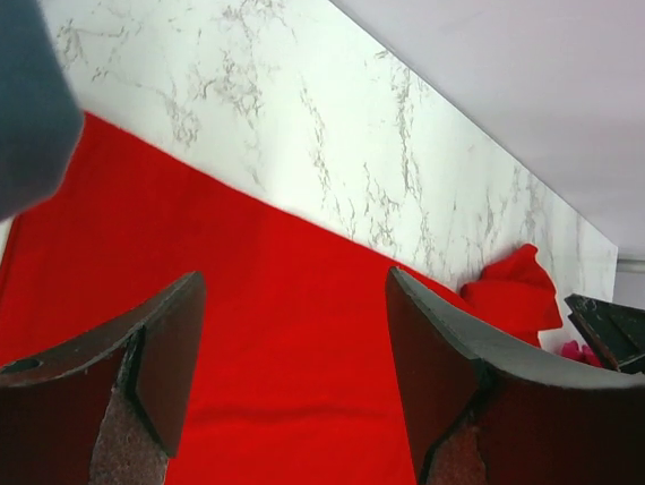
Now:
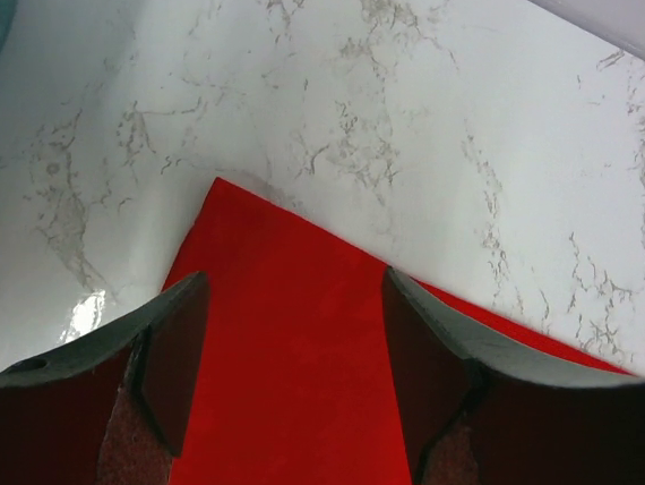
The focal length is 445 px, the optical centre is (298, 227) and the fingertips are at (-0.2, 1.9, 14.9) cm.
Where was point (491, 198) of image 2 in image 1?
[318, 133]
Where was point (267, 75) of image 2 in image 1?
[172, 20]
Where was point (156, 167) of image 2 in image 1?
[88, 74]
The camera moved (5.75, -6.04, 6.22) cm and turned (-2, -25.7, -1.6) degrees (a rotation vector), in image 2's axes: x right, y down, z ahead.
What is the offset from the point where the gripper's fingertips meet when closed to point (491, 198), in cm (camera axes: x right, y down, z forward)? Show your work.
Match in image 1: (318, 133)
Lens distortion: small
Corrected for the turn = (318, 133) rotated by (2, 25.7, 1.6) degrees = (542, 106)
Shift in y = 106 - 198 = -92 px
Pixels from centre = 106 - 227 = -121 px
Depth = (focal length × move down - pixels from centre × move ahead) / shift = (445 × (-6.04) - (-121) × 6.22) / (-92) = (-2687.8 - (-752.62)) / (-92) = -1935.18 / (-92) = 21.0 cm
Right of the camera = (x - centre x) × depth / focal length = (491 - 298) × 21.0 / 445 = 9.1 cm
Down from the camera = (y - centre y) × depth / focal length = (198 - 227) × 21.0 / 445 = -1.4 cm
Offset = (right, down, depth) - fingertips = (9.1, -1.4, 21.0) - (-0.2, 1.9, 14.9) = (9.3, -3.3, 6.1) cm
Would the fingertips close on that exact spot? no
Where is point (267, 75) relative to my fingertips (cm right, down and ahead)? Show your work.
Match in image 1: (172, 20)
Lens distortion: small
Corrected for the turn = (172, 20) rotated by (2, 25.7, 1.6) degrees = (381, 5)
Shift in x = 381 - 267 = 114 px
Pixels from centre = 381 - 298 = 83 px
Depth = (focal length × move right - pixels from centre × move ahead) / shift = (445 × 5.75 - 83 × 6.22) / 114 = (2558.75 - 516.26) / 114 = 2042.49 / 114 = 17.9 cm
Right of the camera = (x - centre x) × depth / focal length = (267 - 298) × 17.9 / 445 = -1.2 cm
Down from the camera = (y - centre y) × depth / focal length = (75 - 227) × 17.9 / 445 = -6.1 cm
Offset = (right, down, depth) - fingertips = (-1.2, -6.1, 17.9) - (-0.2, 1.9, 14.9) = (-1.0, -8.0, 3.0) cm
Would the fingertips close on that exact spot? no
